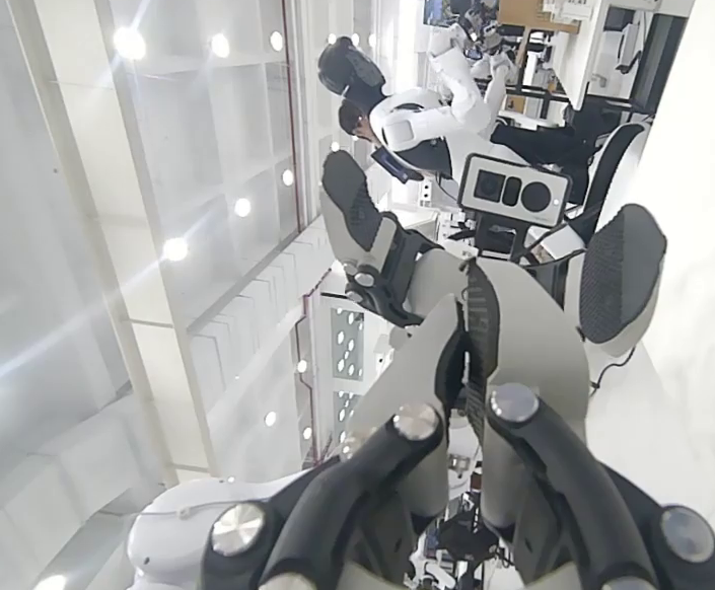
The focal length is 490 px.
Depth to the spot at pixel (x=25, y=375), please.

~13.1 ft

Estimate how far from the lens the spot at pixel (x=105, y=88) is.

~12.1 ft

the depth at the spot at pixel (x=170, y=414)?

~17.0 ft

